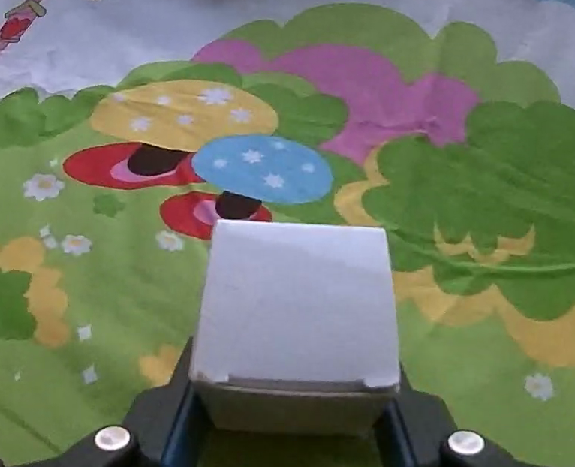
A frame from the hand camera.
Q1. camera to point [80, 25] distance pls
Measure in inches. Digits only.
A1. 10.3

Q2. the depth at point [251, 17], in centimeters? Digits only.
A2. 25.1

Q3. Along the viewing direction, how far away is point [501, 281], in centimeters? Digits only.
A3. 14.6

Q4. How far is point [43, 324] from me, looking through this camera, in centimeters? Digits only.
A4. 13.4

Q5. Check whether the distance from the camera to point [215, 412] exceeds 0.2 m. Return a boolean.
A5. false

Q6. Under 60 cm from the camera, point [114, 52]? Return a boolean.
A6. true

